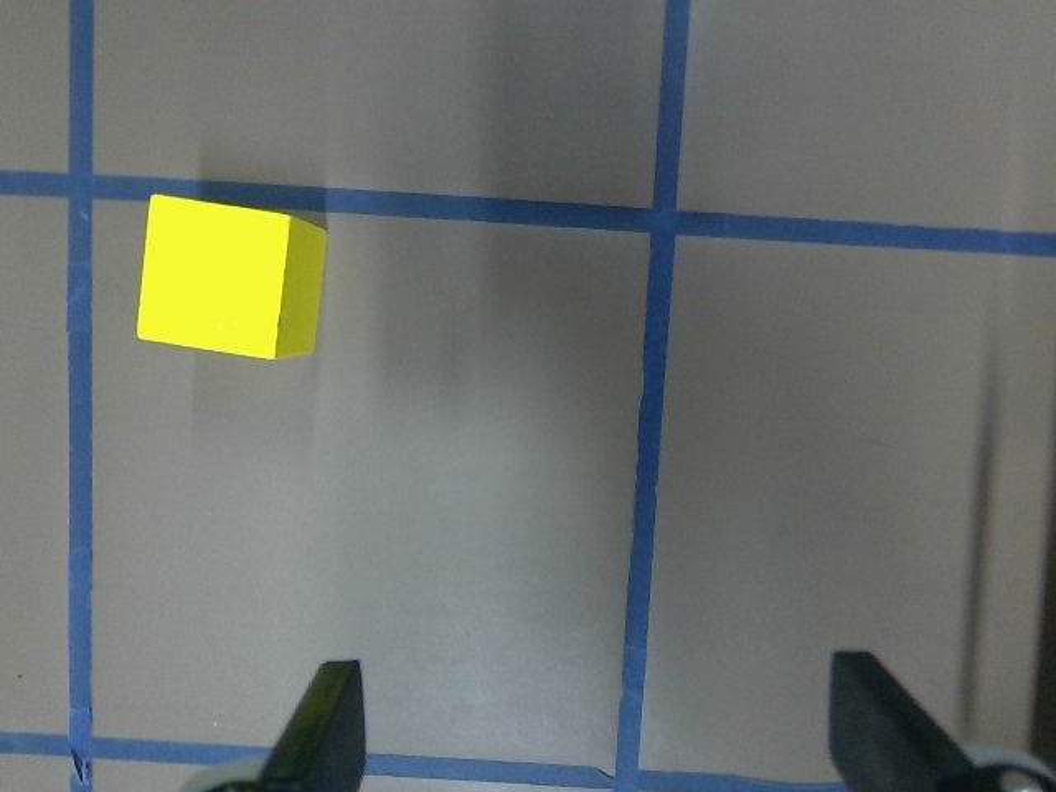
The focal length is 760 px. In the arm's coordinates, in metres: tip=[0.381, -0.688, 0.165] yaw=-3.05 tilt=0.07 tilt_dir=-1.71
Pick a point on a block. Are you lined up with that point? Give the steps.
Block: pixel (233, 273)
Where the gripper would land: (559, 516)
Gap right in the picture: about -0.113 m
Gap up in the picture: about 0.099 m
Picture right, in the arm's axes = (cos(yaw), sin(yaw)) = (cos(-3.05), sin(-3.05)) = (-0.996, -0.091)
Picture up, in the arm's axes = (-sin(yaw), cos(yaw)) = (0.091, -0.996)
Move = gap right * picture right + gap up * picture up = -0.113 * (-0.996, -0.091) + 0.099 * (0.091, -0.996) = (0.122, -0.088) m
Target = tip + move = (0.381, -0.688) + (0.122, -0.088) = (0.503, -0.776) m
Distance to move = sqrt(0.122^2 + (-0.088)^2) = 0.150 m
Lined up (within 0.02 m)? 0.150 >= 0.02, so no
